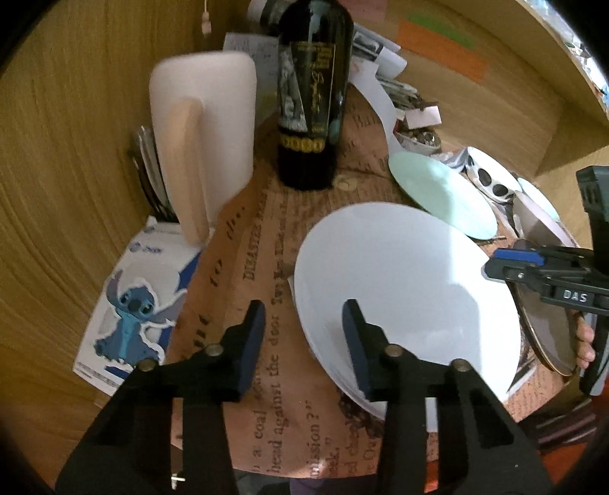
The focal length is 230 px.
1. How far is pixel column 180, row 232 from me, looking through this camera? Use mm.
165 millimeters.
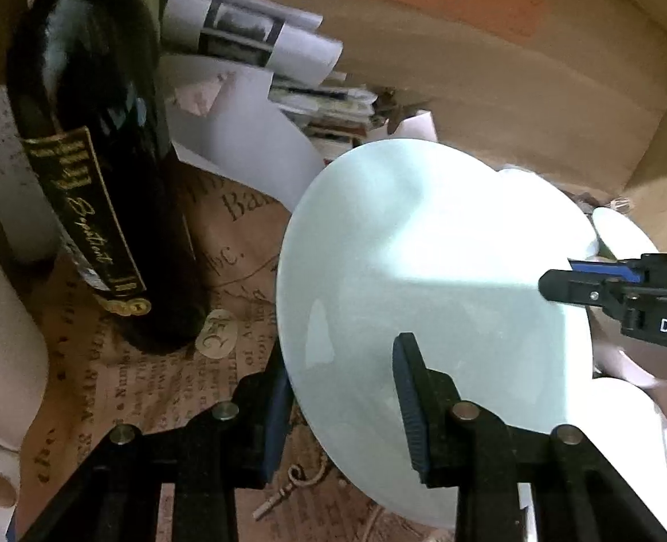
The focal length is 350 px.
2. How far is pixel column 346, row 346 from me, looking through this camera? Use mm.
128 millimeters.
